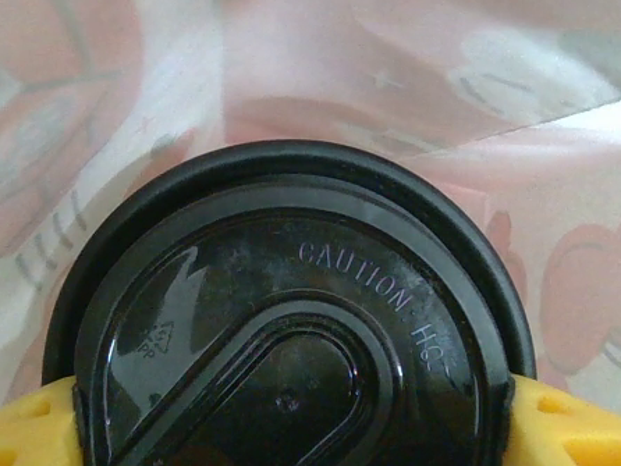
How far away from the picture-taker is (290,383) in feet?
0.274

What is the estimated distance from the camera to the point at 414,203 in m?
0.092

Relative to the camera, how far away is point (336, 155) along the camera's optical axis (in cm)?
9.2

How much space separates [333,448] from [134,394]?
0.031 metres

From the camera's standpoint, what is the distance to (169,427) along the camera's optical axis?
0.079 m

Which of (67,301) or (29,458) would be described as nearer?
(29,458)

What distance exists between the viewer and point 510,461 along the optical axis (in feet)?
0.283

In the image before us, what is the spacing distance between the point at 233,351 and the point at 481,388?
3.8 cm

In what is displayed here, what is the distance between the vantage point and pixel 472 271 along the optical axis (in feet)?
0.303

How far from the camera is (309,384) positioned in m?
0.084

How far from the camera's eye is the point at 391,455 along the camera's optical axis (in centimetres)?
8.4

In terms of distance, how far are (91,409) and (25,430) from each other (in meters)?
0.012

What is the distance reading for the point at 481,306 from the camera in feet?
0.280

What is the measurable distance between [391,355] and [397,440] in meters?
0.013

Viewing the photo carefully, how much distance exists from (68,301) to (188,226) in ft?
0.082

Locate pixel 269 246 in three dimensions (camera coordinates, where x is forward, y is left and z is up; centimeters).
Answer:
(8.4, 0.6, -0.2)

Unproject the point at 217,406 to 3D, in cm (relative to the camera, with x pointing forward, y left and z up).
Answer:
(8.2, 1.4, -2.6)

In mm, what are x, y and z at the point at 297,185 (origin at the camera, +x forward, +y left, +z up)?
(84, 2, 7)

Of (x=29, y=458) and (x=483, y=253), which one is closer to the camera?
(x=29, y=458)
